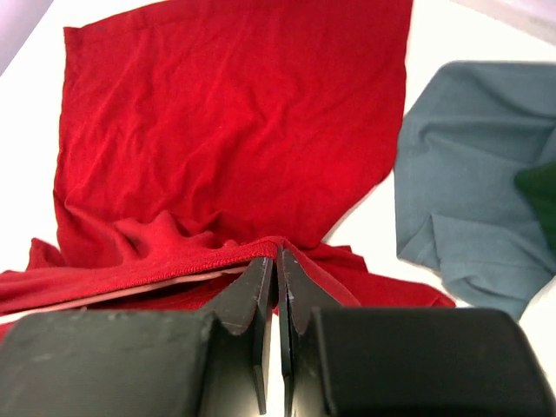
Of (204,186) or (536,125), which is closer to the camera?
(536,125)

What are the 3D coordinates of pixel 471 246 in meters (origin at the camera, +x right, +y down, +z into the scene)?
(0.178, 0.036, 0.308)

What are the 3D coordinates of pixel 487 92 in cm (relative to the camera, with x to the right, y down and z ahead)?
(21.3, -11.5, 33.9)

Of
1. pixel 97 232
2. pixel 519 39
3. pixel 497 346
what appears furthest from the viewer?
pixel 97 232

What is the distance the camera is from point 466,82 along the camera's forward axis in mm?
348

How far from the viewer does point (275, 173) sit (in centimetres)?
39.0

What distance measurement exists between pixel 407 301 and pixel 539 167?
159 mm

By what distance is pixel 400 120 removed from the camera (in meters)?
0.365

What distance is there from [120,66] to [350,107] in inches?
13.02

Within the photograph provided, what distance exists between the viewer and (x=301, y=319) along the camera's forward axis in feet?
0.244

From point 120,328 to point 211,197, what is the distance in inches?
14.80

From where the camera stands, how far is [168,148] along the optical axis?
43.3cm

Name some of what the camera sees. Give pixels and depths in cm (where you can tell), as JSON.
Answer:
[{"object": "pink hanger", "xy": [130, 291]}, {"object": "t-shirt", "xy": [234, 131], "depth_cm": 41.1}]

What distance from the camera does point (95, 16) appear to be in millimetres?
513

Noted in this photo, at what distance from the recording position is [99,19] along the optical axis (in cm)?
51.0

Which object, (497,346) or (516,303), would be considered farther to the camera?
(516,303)

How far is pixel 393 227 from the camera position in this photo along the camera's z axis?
35.3 centimetres

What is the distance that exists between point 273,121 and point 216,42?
142 millimetres
